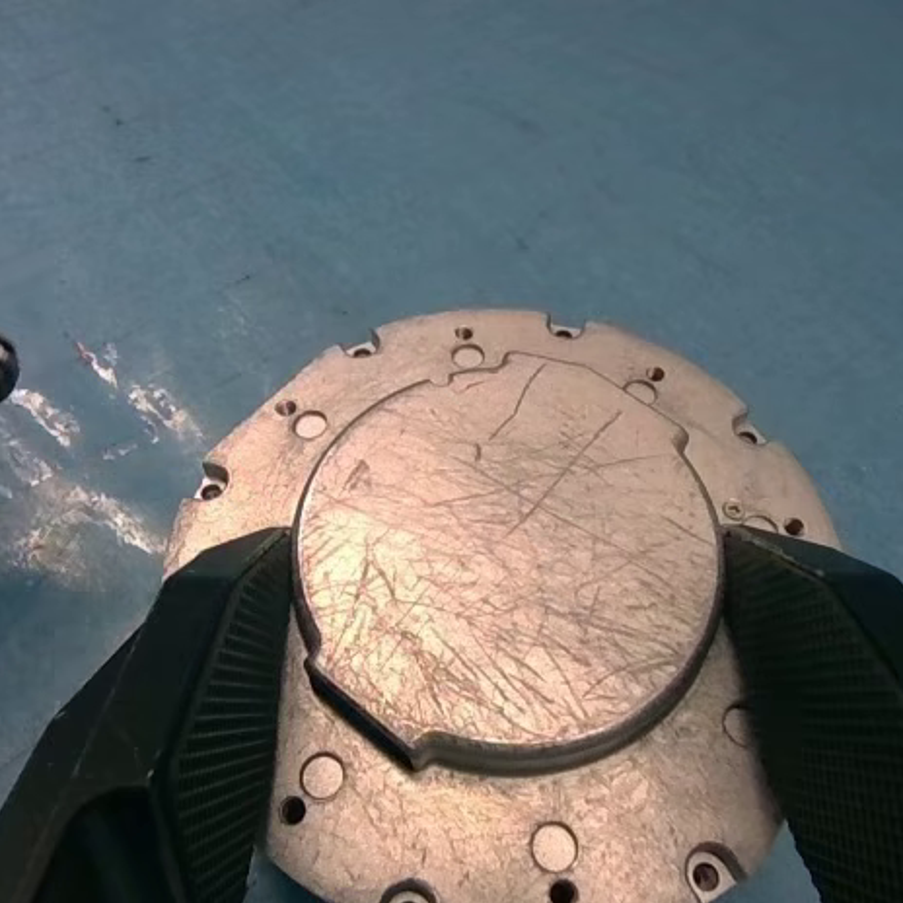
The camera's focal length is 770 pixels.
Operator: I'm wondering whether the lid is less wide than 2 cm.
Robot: No
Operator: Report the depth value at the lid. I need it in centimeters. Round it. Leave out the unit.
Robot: 10
